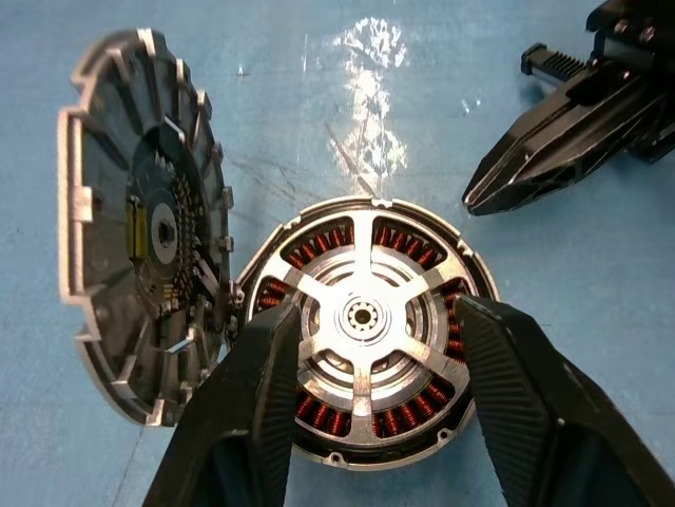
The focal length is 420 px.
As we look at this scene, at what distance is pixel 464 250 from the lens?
15.1 centimetres

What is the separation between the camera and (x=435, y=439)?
0.430 feet

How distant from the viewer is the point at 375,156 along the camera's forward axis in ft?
0.693

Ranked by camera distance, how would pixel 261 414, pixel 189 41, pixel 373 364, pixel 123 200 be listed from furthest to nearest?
1. pixel 189 41
2. pixel 373 364
3. pixel 123 200
4. pixel 261 414

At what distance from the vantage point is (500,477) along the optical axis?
0.269ft

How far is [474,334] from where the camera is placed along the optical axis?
3.86 inches

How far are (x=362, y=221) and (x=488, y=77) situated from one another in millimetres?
126

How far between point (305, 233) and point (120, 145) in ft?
0.269

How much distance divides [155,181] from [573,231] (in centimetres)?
17.3

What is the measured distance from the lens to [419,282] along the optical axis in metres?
0.148

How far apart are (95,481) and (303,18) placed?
26.6 centimetres

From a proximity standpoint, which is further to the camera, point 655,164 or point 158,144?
point 655,164

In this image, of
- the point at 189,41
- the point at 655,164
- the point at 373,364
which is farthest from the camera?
the point at 189,41

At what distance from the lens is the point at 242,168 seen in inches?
8.57

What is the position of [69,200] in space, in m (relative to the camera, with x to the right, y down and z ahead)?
(-0.047, -0.010, 0.072)

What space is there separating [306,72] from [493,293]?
0.552 ft

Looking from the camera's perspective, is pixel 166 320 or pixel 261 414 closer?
pixel 261 414

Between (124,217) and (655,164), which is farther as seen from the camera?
(655,164)

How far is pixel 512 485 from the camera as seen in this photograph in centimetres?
7.6

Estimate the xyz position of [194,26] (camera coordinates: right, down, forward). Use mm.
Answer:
(-91, -145, 260)

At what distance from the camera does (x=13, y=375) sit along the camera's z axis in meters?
0.189

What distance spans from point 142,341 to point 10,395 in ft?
0.497

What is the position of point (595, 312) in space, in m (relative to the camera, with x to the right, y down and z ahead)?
(0.108, 0.023, 0.174)
